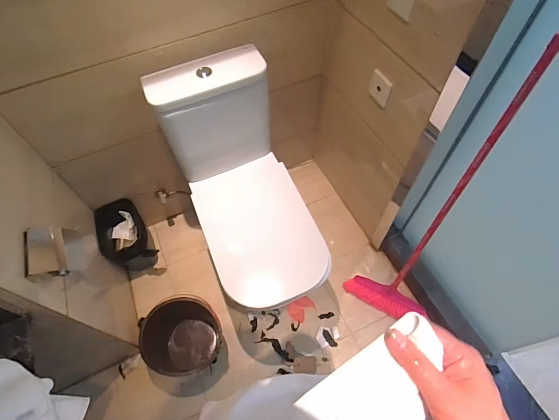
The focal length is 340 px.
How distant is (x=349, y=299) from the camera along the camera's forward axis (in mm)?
1361

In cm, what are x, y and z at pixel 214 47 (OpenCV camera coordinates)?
(-24.4, -60.4, 122.5)

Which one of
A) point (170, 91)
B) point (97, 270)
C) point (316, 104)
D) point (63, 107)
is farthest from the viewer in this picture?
point (316, 104)

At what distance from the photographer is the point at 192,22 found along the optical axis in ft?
3.770

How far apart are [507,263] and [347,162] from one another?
2.138 feet

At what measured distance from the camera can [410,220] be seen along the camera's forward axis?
4.303 ft

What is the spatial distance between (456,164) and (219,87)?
0.720m

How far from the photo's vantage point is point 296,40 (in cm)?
123.4

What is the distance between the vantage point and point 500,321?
3.630ft

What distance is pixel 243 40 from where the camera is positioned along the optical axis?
4.048 ft

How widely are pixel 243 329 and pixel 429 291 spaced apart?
0.724 metres

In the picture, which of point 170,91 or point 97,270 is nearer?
point 170,91

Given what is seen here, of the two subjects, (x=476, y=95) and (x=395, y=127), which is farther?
(x=395, y=127)

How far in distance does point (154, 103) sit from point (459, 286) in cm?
114.7

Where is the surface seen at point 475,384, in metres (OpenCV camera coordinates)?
(0.159, 0.141, 0.283)

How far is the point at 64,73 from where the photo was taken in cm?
101.0

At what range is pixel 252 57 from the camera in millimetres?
963

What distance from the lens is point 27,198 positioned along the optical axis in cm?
87.5

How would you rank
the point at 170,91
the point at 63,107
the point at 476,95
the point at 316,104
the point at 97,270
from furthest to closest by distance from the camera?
the point at 316,104, the point at 97,270, the point at 63,107, the point at 170,91, the point at 476,95

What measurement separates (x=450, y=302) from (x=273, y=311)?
645 mm

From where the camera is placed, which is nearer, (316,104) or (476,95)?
(476,95)

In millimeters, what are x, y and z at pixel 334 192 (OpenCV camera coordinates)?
(260, -85, 1614)

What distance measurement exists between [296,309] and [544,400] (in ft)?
2.774
